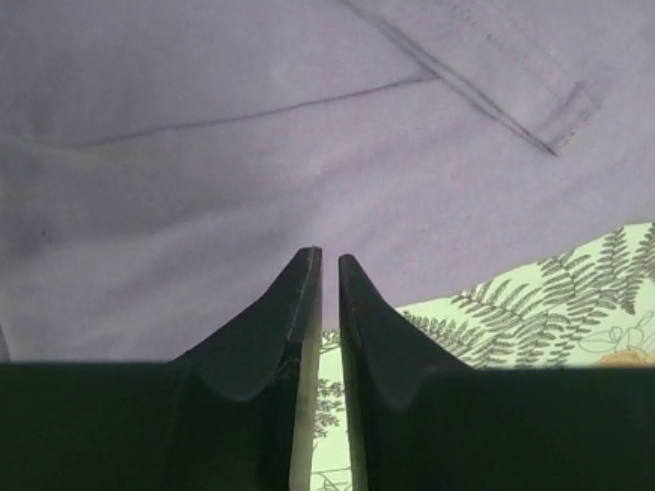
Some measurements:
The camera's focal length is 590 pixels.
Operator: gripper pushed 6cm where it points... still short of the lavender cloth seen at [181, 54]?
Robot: No.
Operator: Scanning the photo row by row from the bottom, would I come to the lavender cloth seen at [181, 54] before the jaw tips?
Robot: No.
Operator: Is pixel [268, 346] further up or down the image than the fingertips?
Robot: Down.
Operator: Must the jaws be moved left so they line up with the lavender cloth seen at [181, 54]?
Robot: Yes.
